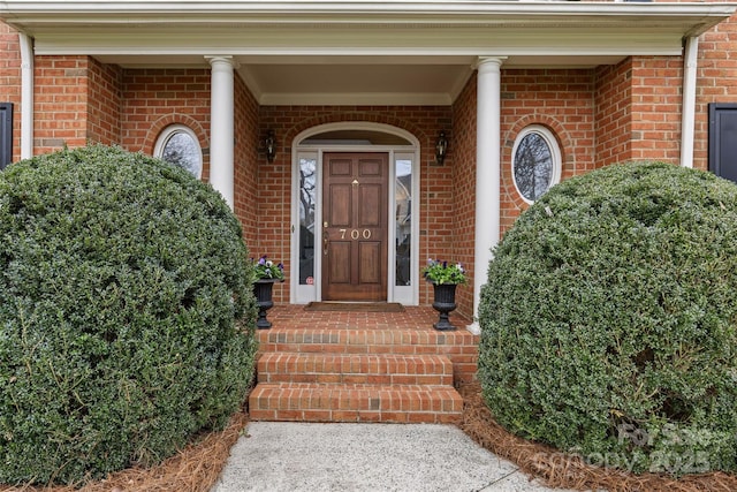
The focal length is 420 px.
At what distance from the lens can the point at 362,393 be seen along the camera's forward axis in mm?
3133

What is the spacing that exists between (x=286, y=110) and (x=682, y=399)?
4.98 metres

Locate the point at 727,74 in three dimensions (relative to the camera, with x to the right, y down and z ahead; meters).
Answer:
(3.46, -1.66, 4.01)

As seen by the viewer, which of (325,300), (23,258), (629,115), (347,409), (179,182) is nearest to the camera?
(23,258)

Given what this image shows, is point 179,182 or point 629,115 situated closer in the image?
point 179,182

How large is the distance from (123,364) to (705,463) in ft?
10.3

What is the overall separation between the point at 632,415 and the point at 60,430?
2946 millimetres

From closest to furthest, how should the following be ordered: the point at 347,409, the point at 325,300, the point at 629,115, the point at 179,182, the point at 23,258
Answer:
the point at 23,258, the point at 179,182, the point at 347,409, the point at 629,115, the point at 325,300

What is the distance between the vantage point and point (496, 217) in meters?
3.81

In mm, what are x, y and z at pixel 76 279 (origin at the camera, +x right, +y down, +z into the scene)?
(-1468, 168, 2090)

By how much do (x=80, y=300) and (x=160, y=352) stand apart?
1.53 feet

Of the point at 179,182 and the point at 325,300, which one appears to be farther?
the point at 325,300

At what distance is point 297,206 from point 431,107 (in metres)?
2.18

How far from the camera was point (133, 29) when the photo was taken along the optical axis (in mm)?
3715

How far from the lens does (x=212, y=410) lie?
2490 mm

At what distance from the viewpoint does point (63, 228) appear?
2.12 meters

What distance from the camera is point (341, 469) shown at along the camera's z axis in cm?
242

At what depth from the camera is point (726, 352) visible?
2168 millimetres

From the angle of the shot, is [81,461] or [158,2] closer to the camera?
[81,461]

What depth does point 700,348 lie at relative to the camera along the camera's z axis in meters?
2.17

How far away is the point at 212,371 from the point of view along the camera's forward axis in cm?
238

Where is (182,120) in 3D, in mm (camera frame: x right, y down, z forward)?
(-2030, -1370, 4535)

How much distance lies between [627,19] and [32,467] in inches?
203
